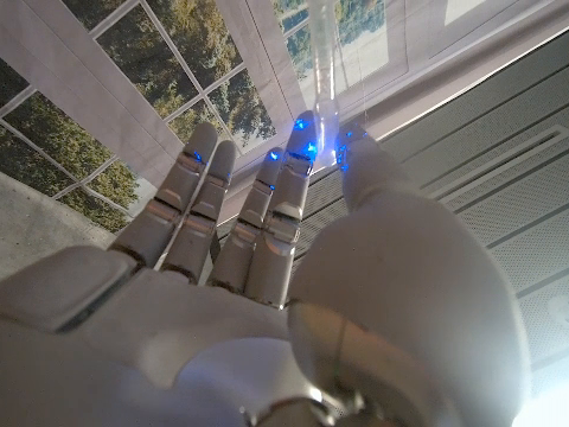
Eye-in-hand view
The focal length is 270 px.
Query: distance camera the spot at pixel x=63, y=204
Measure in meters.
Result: 0.689 meters
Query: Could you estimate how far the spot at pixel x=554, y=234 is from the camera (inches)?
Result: 46.8 inches
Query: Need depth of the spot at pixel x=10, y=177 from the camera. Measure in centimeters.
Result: 58.9 centimeters
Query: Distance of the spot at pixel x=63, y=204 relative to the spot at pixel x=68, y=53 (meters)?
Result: 0.394 meters
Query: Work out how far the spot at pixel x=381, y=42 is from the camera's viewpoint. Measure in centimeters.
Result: 68.8 centimeters
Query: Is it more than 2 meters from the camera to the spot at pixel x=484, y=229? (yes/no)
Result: no
